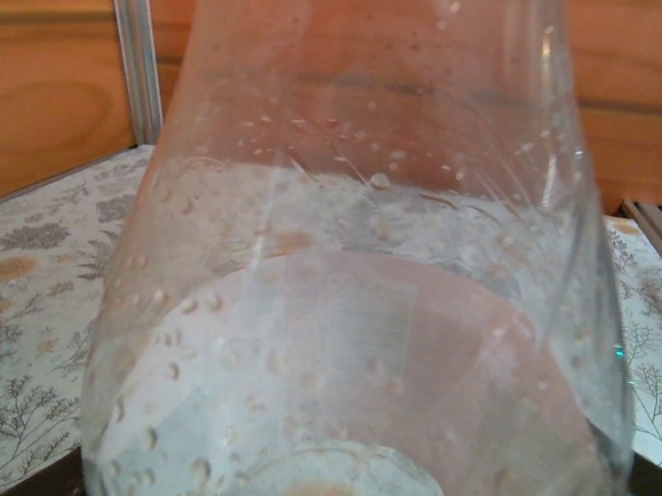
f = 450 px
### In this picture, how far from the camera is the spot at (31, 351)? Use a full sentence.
The camera sees the spot at (31, 351) at a depth of 30.1 cm.

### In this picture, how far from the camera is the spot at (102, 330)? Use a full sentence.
The camera sees the spot at (102, 330) at a depth of 31.5 cm.

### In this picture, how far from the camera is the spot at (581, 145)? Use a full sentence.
The camera sees the spot at (581, 145) at a depth of 55.9 cm.

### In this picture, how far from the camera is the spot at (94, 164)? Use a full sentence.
The camera sees the spot at (94, 164) at a depth of 62.6 cm.

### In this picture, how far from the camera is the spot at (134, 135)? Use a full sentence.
The camera sees the spot at (134, 135) at a depth of 74.7 cm.

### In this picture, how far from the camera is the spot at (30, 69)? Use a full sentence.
The camera sees the spot at (30, 69) at a depth of 55.3 cm.

